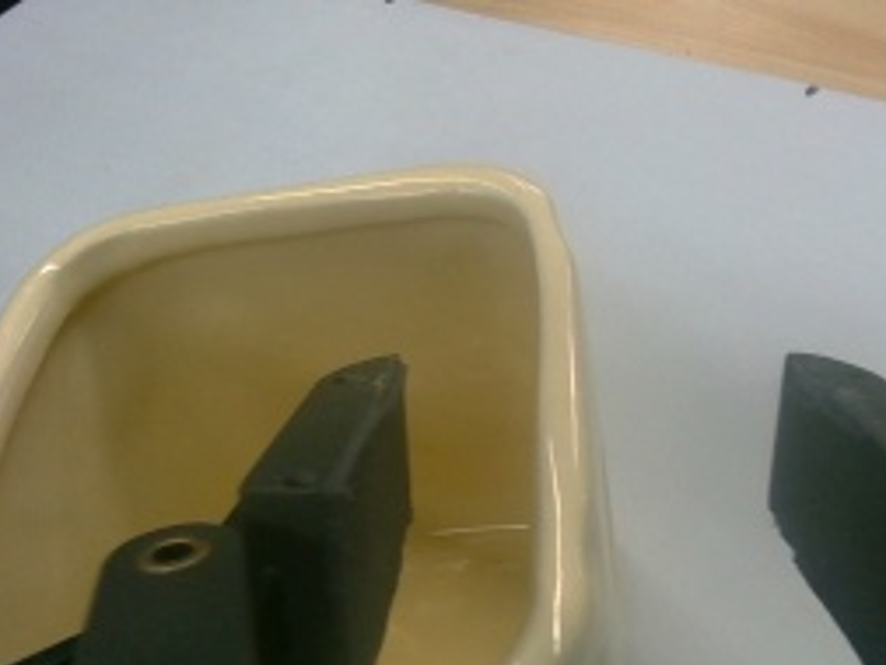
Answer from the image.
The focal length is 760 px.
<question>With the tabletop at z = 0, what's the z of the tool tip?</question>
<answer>The tips are 8.4 cm up.</answer>
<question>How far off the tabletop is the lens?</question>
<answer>It's 18.2 cm up.</answer>
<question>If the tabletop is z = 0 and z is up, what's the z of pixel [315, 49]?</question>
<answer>It's 0.0 cm up.</answer>
